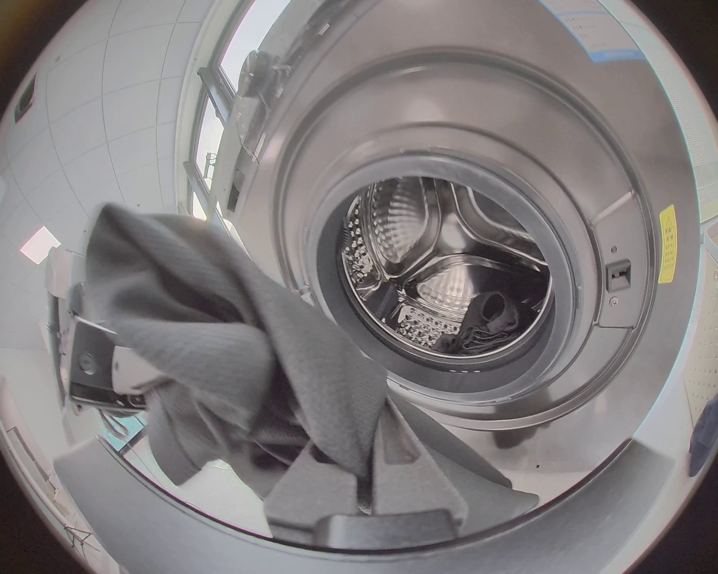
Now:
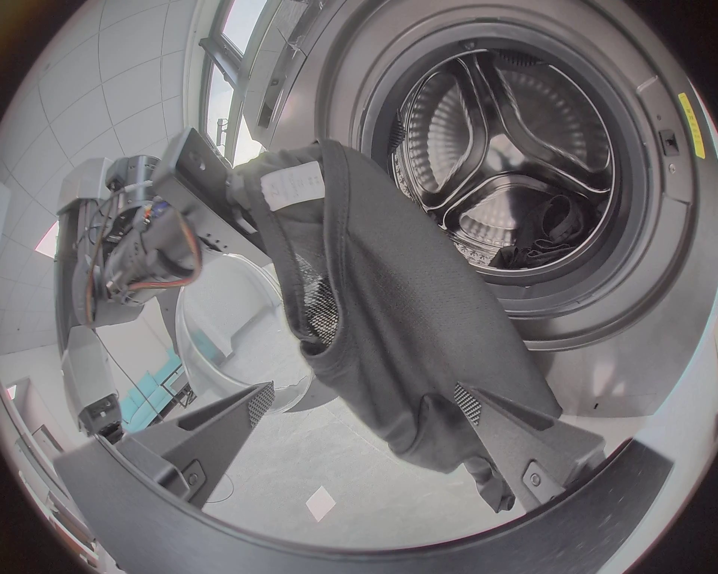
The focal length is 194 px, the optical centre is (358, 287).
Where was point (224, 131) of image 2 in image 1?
[212, 165]
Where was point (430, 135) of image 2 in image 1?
[392, 210]
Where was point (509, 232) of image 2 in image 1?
[465, 302]
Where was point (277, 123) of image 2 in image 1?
[241, 212]
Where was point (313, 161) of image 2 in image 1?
moved
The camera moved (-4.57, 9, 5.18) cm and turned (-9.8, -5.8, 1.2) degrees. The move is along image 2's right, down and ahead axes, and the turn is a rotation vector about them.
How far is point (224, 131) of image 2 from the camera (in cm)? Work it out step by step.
In image 1: (212, 165)
Lens distortion: too large to triangulate
Estimated depth ≈ 148.8 cm
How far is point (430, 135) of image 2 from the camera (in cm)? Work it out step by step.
In image 1: (392, 210)
Lens distortion: too large to triangulate
Estimated depth ≈ 38.3 cm
